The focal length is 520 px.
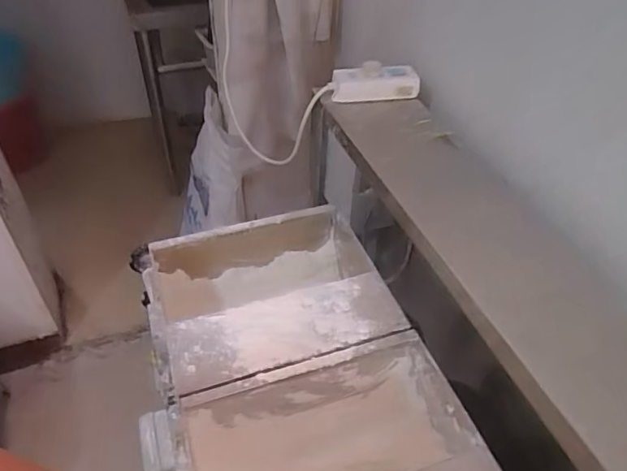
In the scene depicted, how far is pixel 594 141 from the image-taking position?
690 millimetres

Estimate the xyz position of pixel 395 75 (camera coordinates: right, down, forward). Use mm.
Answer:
(140, -272, 873)

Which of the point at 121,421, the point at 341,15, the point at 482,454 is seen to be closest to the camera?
the point at 482,454

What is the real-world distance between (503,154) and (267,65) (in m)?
0.650

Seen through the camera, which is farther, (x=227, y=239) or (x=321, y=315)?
(x=227, y=239)

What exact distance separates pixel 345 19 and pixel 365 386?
0.928 m

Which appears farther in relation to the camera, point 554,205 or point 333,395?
point 554,205

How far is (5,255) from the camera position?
1.316 m

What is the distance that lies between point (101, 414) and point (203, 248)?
3.735ft

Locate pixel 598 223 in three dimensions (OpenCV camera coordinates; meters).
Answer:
(0.402, -0.017, 0.727)

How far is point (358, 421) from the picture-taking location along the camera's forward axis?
66.6 centimetres

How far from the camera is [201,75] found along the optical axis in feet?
6.215

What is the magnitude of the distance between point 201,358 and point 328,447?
0.203m

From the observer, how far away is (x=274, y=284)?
836 mm

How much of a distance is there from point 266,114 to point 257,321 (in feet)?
2.732

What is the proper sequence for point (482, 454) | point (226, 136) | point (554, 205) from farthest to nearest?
point (226, 136)
point (554, 205)
point (482, 454)

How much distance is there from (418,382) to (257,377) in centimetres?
20.5

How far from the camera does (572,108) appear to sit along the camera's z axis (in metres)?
0.687

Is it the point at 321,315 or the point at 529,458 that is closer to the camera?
the point at 321,315

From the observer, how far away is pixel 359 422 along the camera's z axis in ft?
2.182

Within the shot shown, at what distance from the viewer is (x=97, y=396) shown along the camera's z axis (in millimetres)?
1625

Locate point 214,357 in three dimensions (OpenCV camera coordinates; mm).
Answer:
(-111, 138, 580)

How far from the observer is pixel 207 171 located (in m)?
1.467
